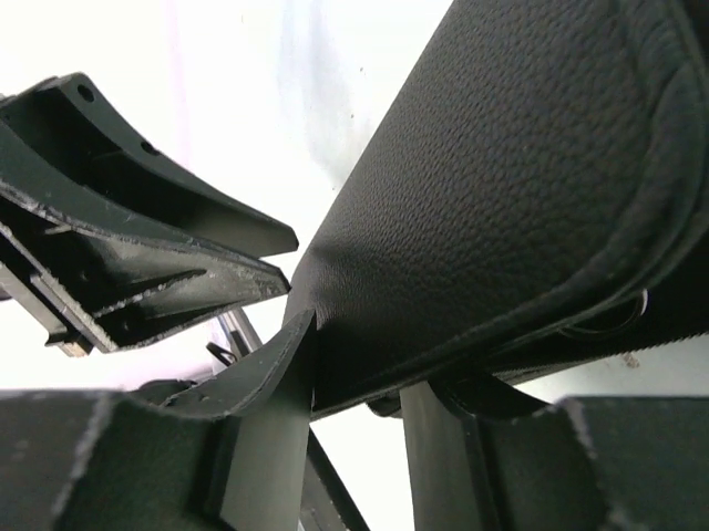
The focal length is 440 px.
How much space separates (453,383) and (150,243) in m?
0.128

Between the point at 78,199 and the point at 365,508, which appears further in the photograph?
the point at 365,508

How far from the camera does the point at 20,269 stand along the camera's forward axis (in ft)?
0.549

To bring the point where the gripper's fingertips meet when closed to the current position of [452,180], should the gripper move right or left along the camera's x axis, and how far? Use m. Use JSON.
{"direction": "right", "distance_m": 0.023}

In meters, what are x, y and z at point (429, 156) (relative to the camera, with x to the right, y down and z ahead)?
(0.018, -0.030, 0.114)

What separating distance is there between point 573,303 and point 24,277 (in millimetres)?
194

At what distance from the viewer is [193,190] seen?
8.00 inches

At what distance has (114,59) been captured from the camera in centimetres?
54.2

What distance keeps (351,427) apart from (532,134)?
26.8 cm

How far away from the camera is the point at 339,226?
0.177m

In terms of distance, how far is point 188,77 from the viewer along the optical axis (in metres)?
0.539

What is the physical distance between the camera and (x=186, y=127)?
0.615 m

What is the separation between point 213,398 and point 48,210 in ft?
0.357

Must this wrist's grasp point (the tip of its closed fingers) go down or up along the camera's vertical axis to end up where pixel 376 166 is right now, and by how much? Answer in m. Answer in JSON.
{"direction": "up", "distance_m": 0.053}

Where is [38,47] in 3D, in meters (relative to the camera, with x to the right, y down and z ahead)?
(-0.376, -0.260, 0.502)

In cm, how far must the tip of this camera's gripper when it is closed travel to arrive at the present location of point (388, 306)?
3.6

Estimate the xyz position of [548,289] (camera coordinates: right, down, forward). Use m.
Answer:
(0.029, 0.003, 0.067)

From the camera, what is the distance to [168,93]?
58.9cm

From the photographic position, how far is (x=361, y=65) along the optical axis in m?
0.205

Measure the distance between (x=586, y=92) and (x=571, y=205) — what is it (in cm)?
1.8

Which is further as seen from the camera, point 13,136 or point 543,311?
point 13,136

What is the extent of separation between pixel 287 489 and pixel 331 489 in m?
0.304

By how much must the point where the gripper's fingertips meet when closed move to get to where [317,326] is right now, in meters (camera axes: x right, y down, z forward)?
(-0.015, 0.005, 0.014)

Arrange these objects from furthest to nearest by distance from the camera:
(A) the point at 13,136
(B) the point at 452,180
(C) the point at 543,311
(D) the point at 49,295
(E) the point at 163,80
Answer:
(E) the point at 163,80 → (D) the point at 49,295 → (A) the point at 13,136 → (B) the point at 452,180 → (C) the point at 543,311

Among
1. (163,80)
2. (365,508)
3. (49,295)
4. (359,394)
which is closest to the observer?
(359,394)

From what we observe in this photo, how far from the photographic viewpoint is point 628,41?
0.062 metres
